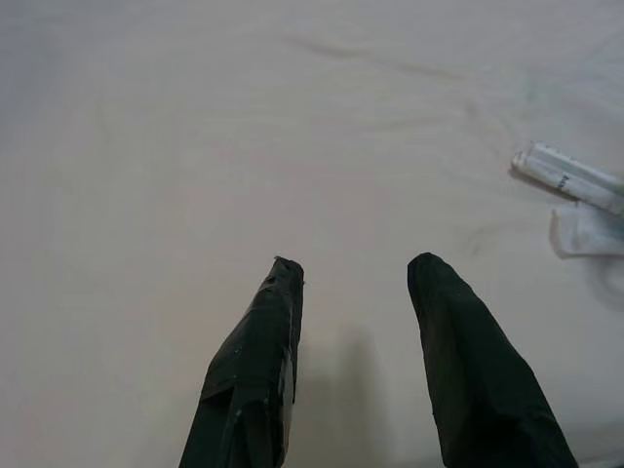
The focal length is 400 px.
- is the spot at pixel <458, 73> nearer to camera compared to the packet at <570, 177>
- nope
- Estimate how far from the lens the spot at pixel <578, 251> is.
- 27.1 cm
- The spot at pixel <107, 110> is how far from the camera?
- 44.9 cm
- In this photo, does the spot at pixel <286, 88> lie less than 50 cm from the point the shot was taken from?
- yep
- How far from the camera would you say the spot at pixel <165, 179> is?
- 37.8 cm
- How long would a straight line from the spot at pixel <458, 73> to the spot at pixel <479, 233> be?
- 17.4 cm
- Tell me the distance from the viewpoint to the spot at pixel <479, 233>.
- 29.5 cm
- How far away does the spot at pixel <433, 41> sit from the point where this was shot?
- 40.8 cm
